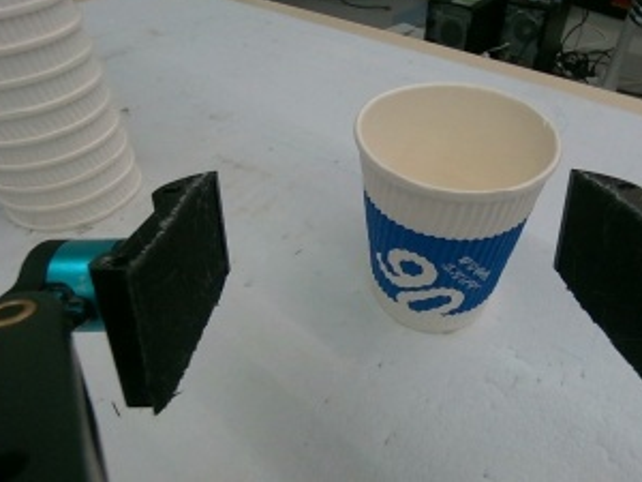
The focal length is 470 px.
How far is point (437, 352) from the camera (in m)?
0.21
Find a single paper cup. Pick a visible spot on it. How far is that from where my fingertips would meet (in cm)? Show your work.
Where the fingertips would meet: pixel (391, 251), depth ~ 11.2 cm
Single paper cup: pixel (456, 211), depth ~ 15.4 cm
Ahead = object depth - fingertip depth = 15.4 - 11.2 = 4.2 cm
Right of the fingertips ~ 2.5 cm
Down from the fingertips ~ -1.1 cm
Distance = sqrt(ahead**2 + right**2 + down**2) = sqrt(4.2**2 + 2.5**2 + (-1.1)**2) = 5.0 cm
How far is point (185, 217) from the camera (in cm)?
8.9
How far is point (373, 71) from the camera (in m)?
0.43
